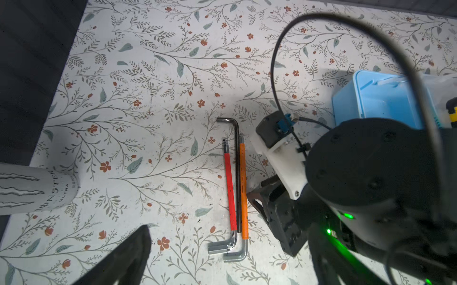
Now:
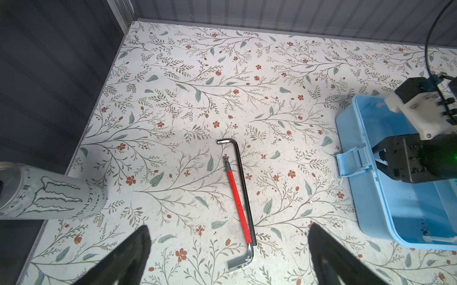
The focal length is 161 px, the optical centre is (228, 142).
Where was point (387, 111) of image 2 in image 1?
[388, 90]
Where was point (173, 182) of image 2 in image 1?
[153, 168]
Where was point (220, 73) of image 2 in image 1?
[206, 43]
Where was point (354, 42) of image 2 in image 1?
[359, 8]
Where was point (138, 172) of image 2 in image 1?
[113, 157]
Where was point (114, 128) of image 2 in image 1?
[83, 108]
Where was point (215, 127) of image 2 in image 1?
[199, 106]
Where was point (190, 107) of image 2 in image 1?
[171, 83]
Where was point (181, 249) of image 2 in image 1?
[163, 238]
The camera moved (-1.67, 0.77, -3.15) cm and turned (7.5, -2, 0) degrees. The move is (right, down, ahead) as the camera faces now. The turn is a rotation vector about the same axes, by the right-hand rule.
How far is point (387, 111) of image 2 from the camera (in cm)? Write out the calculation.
Match in image 1: (388, 90)
Lens distortion: small
With the camera's turn undone = (388, 90) rotated by (-7.5, 2, 0) degrees = (394, 111)
Shift in x = 394 - 387 = 7 px, too small to triangulate
Estimated depth ~ 37.8 cm
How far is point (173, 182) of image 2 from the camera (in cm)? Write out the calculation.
Match in image 1: (153, 168)
Lens distortion: small
With the camera's turn undone = (153, 168) rotated by (-7.5, 2, 0) degrees = (158, 190)
Shift in x = 158 - 173 = -15 px
Pixels from centre = 158 - 228 = -70 px
Depth = (focal length * move right - pixels from centre * move ahead) / shift = (161 * (-1.67) - (-70) * (-3.15)) / (-15) = (-268.87 - 220.5) / (-15) = -489.37 / (-15) = 32.6 cm
